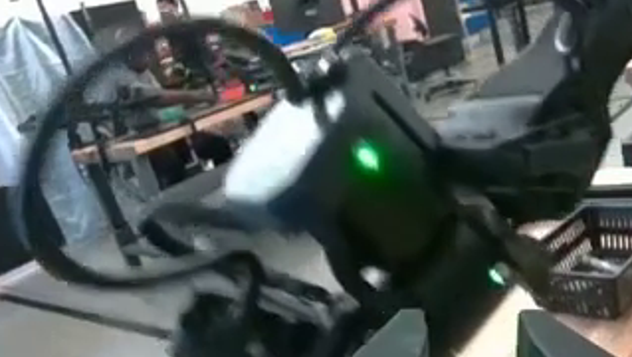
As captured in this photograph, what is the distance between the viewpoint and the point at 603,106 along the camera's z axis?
0.995 ft

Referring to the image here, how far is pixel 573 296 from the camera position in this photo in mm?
553

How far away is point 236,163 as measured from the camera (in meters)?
0.272

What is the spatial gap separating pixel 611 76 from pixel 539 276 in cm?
11.0

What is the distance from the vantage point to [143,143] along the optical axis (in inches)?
139.19

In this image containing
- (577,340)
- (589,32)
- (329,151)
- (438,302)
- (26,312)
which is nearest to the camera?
(577,340)

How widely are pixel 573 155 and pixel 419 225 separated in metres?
0.085

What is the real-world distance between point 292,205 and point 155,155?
140.35 inches

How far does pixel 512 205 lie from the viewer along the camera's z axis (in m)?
0.279

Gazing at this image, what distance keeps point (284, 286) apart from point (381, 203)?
54 millimetres

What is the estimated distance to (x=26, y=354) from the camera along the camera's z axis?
3619mm

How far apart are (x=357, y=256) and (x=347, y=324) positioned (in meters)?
0.032

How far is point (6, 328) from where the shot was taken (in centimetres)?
416.4

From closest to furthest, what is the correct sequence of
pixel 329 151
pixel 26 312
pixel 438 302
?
pixel 329 151 < pixel 438 302 < pixel 26 312

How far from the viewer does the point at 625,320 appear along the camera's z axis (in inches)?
20.83

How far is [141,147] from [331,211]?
134.62 inches

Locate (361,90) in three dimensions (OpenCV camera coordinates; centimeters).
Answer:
(1.8, -3.3, 24.4)

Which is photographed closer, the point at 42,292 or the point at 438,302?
the point at 438,302

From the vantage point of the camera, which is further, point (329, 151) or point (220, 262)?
point (220, 262)

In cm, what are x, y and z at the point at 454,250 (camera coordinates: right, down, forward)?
(5.7, 3.0, 25.9)

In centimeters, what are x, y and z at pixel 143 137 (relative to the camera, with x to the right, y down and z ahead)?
(-88.8, -20.5, 359.9)

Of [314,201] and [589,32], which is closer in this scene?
[314,201]

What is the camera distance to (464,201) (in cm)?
26.6
